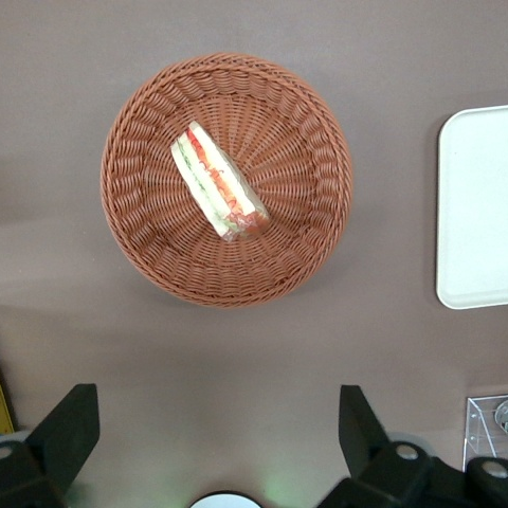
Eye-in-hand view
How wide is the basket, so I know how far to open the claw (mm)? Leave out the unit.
291
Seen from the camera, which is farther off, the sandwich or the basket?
basket
